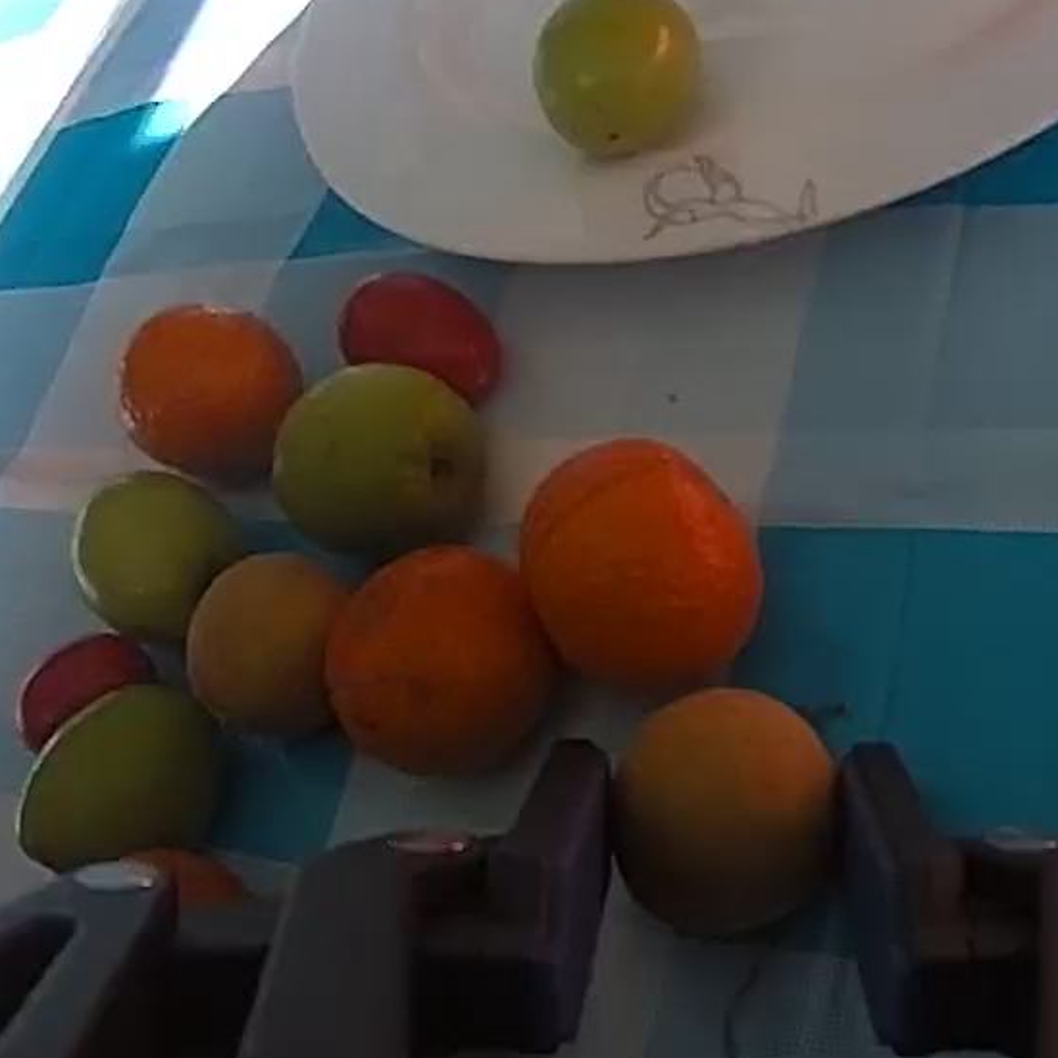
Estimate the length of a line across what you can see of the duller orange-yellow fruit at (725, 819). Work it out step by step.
Actual size: about 2.5 cm
Opposite edges: (725, 687), (725, 939)
Size in the image = 939 - 687 = 252 px
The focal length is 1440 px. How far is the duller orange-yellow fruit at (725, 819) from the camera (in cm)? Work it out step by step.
Depth = focal length * actual size / size in the image = 1440 * 2.5 / 252 = 14.3 cm
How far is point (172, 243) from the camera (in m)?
0.293
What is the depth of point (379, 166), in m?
0.254
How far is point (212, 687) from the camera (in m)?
0.196
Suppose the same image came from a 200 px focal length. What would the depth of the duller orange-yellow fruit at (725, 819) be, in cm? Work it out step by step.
Depth = focal length * actual size / size in the image = 200 * 2.5 / 252 = 2.0 cm
